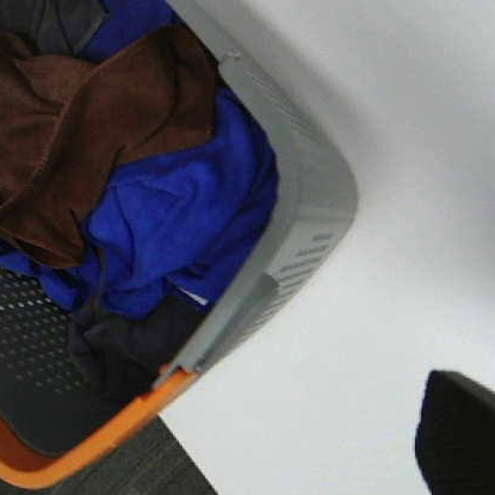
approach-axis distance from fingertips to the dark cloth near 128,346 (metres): 0.283
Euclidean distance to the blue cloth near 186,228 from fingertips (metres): 0.283
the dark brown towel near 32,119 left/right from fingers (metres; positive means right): -0.107
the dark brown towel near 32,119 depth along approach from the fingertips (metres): 0.348
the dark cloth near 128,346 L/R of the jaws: left
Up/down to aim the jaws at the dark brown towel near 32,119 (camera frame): up
